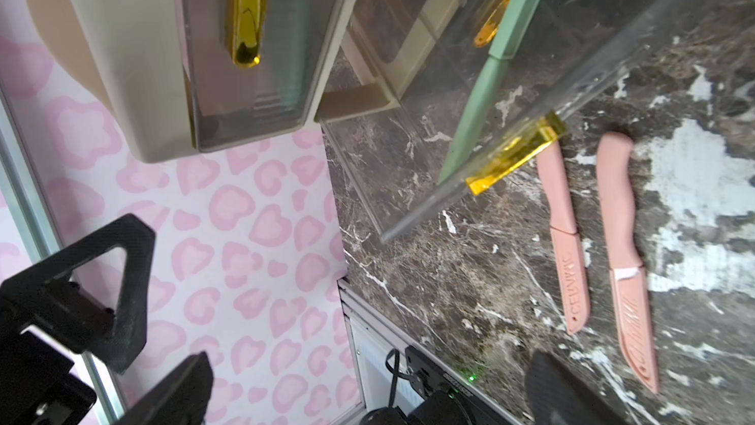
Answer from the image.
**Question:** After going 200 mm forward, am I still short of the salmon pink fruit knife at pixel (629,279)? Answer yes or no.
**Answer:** No

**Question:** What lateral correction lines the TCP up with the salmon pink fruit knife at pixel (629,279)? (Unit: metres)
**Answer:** 0.175 m right.

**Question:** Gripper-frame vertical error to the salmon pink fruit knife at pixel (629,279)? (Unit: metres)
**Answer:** 0.070 m down.

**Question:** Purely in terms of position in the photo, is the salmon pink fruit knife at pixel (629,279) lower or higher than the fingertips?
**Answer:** Higher.

